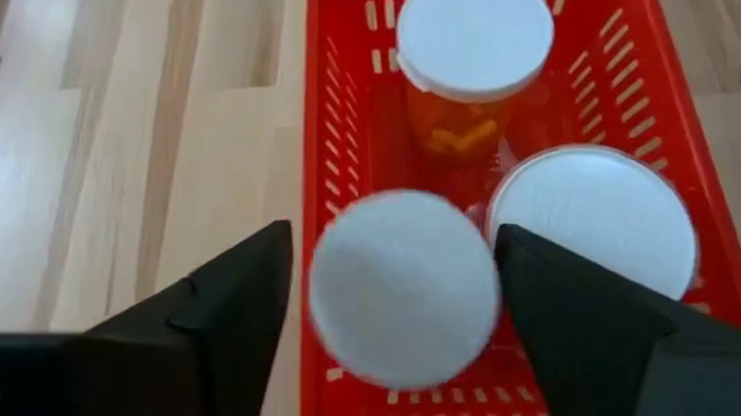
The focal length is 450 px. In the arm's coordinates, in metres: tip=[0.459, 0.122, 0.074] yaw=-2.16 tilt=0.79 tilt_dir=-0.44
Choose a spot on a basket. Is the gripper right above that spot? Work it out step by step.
Basket: at (606, 98)
Where the gripper would land: (403, 249)
Offset right in the image ≈ 0.073 m
Offset up in the image ≈ 0.061 m
Image right, in the arm's axes = (cos(yaw), sin(yaw)) = (cos(-2.16), sin(-2.16)) = (-0.556, -0.831)
Image up, in the arm's axes = (-sin(yaw), cos(yaw)) = (0.831, -0.556)
Move = offset right · image right + offset up · image up = 0.073 · (-0.556, -0.831) + 0.061 · (0.831, -0.556) = (0.010, -0.095) m
Goal = tip + move = (0.459, 0.122) + (0.010, -0.095) = (0.469, 0.027) m
Distance to move = √(0.010² + (-0.095)²) = 0.096 m
Lined up (within 0.02 m)? 0.096 ≥ 0.02, so no
